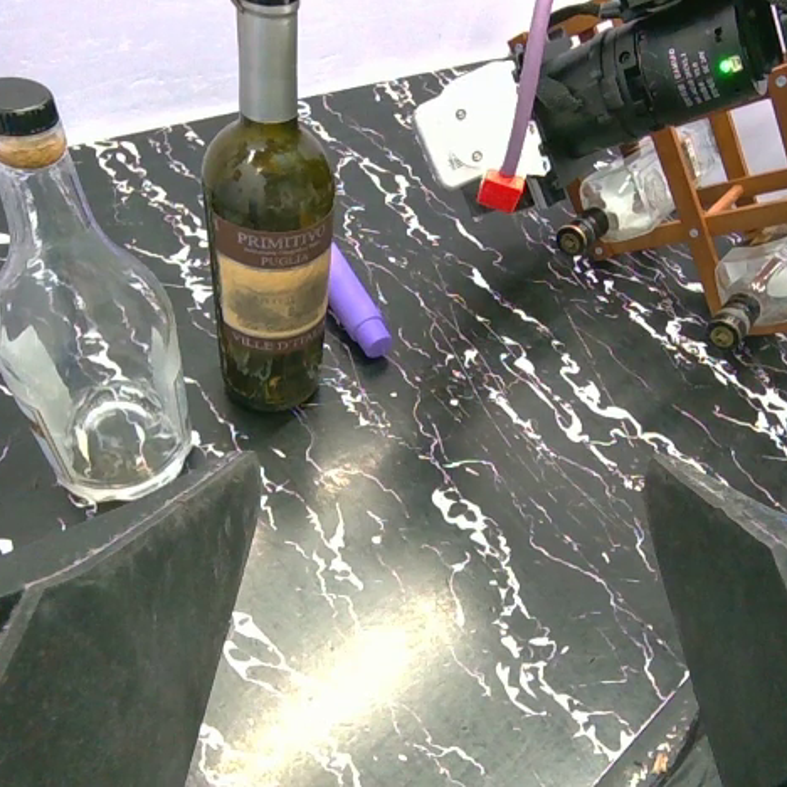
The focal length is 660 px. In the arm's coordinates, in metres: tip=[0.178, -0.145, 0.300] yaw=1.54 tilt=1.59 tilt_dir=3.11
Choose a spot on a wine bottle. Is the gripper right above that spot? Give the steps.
Wine bottle: pixel (268, 180)
Where the gripper would land: (344, 753)
Gap right in the image ≈ -0.083 m
Gap up in the image ≈ 0.226 m
Image right, in the arm's axes = (cos(yaw), sin(yaw)) = (cos(1.54), sin(1.54)) = (0.031, 1.000)
Image up, in the arm's axes = (-sin(yaw), cos(yaw)) = (-1.000, 0.031)
Move = gap right * image right + gap up * image up = -0.083 * (0.031, 1.000) + 0.226 * (-1.000, 0.031) = (-0.229, -0.076) m
Target = tip + move = (0.178, -0.145) + (-0.229, -0.076) = (-0.051, -0.221) m
Length of the move = sqrt((-0.229)^2 + (-0.076)^2) = 0.241 m
Lined up (within 0.02 m)? 0.241 >= 0.02, so no
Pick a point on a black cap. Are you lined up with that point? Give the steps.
Black cap: pixel (14, 106)
Where the gripper would land: (344, 753)
Gap right in the image ≈ -0.167 m
Gap up in the image ≈ 0.163 m
Image right, in the arm's axes = (cos(yaw), sin(yaw)) = (cos(1.54), sin(1.54)) = (0.031, 1.000)
Image up, in the arm's axes = (-sin(yaw), cos(yaw)) = (-1.000, 0.031)
Move = gap right * image right + gap up * image up = -0.167 * (0.031, 1.000) + 0.163 * (-1.000, 0.031) = (-0.168, -0.162) m
Target = tip + move = (0.178, -0.145) + (-0.168, -0.162) = (0.010, -0.307) m
Length of the move = sqrt((-0.168)^2 + (-0.162)^2) = 0.233 m
Lined up (within 0.02 m)? 0.233 >= 0.02, so no
